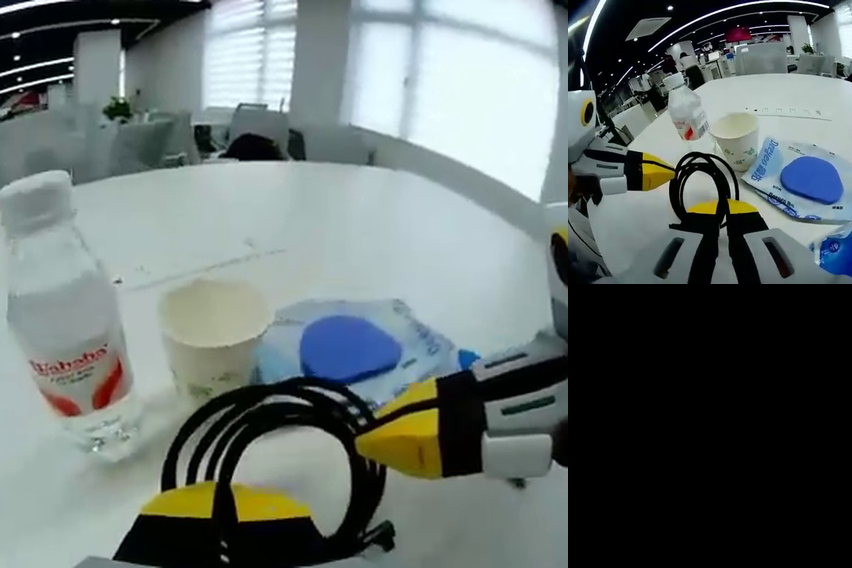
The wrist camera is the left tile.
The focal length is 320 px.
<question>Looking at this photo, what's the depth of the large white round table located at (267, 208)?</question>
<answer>roughly 641 millimetres</answer>
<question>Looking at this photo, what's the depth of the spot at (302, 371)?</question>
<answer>roughly 268 millimetres</answer>
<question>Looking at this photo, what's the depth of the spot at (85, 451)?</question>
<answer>roughly 165 millimetres</answer>
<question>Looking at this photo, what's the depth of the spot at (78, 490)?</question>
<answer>roughly 152 millimetres</answer>
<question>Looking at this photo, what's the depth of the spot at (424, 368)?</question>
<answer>roughly 297 millimetres</answer>
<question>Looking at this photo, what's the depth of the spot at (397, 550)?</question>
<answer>roughly 152 millimetres</answer>
